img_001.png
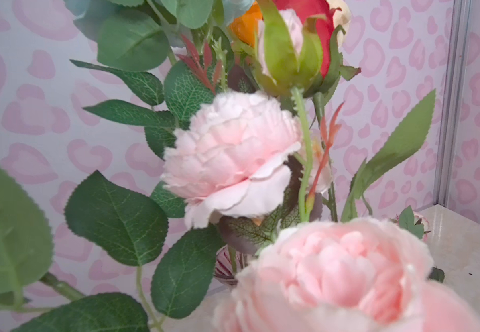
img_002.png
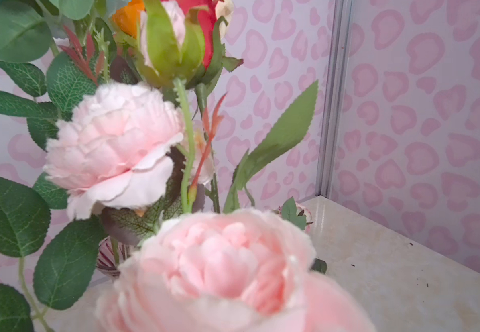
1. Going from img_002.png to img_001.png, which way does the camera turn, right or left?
left
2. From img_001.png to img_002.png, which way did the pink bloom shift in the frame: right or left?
left
